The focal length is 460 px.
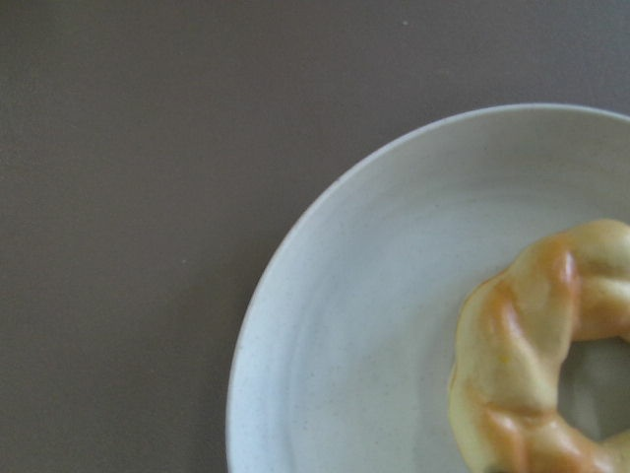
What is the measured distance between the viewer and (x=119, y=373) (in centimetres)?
16.5

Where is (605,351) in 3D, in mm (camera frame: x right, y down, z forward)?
(102, 39, 161)

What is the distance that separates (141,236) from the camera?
169mm

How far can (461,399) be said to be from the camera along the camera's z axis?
14.6 centimetres

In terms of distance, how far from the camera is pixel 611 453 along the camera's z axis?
0.144 meters

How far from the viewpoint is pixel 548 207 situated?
166 mm

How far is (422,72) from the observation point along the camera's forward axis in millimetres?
175

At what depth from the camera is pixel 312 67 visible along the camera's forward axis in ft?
0.572

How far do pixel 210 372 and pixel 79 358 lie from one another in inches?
1.87

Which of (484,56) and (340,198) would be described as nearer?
(340,198)

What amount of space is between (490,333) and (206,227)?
4.09 inches

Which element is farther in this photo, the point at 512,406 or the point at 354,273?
the point at 354,273

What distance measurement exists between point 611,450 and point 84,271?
189 mm

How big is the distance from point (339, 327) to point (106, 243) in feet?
0.296

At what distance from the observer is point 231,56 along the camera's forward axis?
17.4 cm

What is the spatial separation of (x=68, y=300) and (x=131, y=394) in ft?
0.135

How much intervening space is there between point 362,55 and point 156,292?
4.64 inches

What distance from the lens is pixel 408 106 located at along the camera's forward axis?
17.4 centimetres

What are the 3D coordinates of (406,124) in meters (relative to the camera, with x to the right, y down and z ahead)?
(0.034, -0.043, 0.174)

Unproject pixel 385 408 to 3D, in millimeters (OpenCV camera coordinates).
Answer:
(25, 60, 161)
